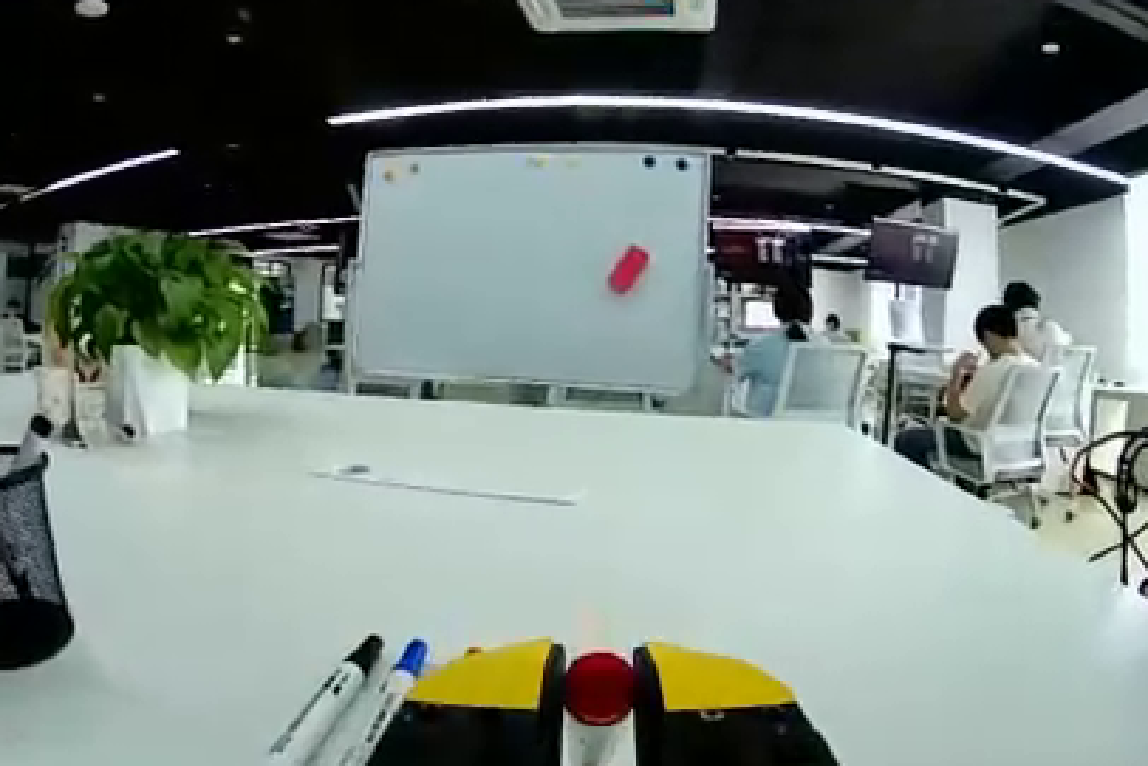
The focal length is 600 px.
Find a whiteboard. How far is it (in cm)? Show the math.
Position in the image: (490, 252)
Endpoints: (526, 382), (533, 148)
Apparent span = √((533 − 526)² + (382 − 148)²) = 234 px
True span ≈ 58.8 cm
Distance = focal length × true span / apparent span = 600 × 58.8 / 234 = 150.8 cm
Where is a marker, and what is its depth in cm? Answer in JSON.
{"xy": [289, 753], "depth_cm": 16.8}
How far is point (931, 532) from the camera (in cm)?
45.8
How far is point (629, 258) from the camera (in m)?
1.39
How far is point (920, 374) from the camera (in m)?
3.17
